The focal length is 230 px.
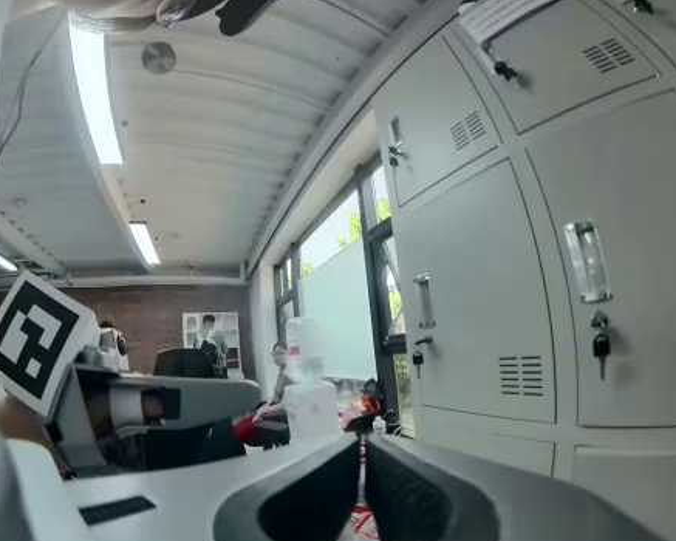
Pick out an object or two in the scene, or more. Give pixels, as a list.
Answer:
- slim handles (587, 265)

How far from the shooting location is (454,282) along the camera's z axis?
0.388 meters

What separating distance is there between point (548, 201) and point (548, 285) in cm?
12.2

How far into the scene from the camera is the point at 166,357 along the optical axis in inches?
43.27

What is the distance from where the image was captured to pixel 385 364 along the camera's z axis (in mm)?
1554

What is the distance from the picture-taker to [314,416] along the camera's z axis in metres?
1.330

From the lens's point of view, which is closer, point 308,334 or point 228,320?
point 308,334

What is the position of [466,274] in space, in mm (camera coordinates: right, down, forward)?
(220, 1, 368)

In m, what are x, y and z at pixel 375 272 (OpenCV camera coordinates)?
(0.273, 0.014, 1.720)

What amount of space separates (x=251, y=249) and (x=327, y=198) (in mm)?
2160

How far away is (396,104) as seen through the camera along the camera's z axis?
58.7 centimetres

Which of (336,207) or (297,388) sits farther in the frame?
(336,207)

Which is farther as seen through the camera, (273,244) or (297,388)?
(273,244)

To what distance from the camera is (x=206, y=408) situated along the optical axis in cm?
12.2

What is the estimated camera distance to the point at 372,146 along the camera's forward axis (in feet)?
6.070

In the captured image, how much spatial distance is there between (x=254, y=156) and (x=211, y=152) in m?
0.409

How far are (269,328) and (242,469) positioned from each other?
3.983m

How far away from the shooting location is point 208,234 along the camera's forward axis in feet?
11.145
